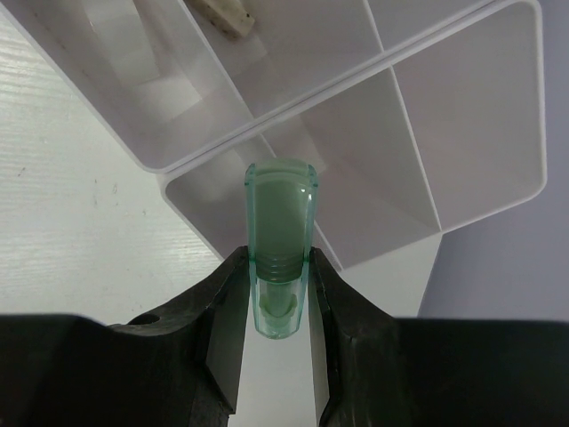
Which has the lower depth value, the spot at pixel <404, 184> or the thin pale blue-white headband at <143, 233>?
not visible
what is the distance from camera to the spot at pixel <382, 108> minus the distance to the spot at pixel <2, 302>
-5.8 centimetres
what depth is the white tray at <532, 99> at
14.0 centimetres
